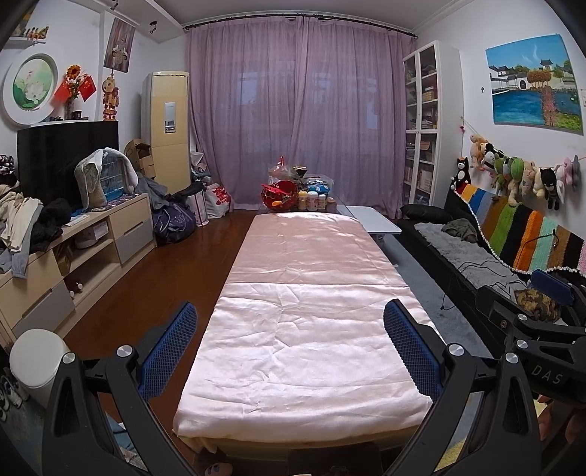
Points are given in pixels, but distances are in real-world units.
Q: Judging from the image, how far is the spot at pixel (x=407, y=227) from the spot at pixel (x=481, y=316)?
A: 103.0 centimetres.
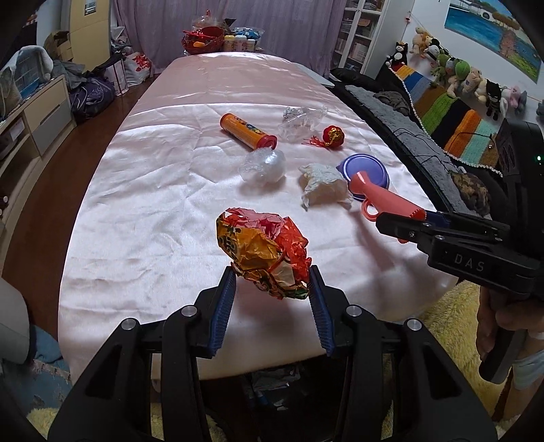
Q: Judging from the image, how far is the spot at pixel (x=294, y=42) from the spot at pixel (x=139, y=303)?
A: 254.1 centimetres.
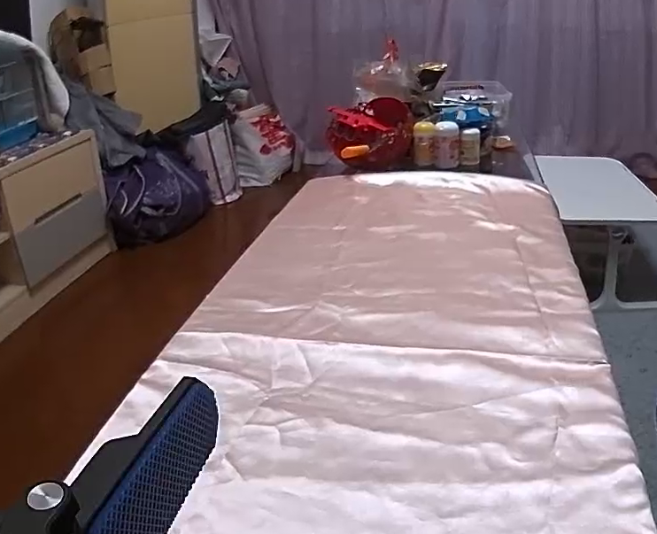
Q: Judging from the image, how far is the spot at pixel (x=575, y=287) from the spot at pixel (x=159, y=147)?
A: 191.5 centimetres.
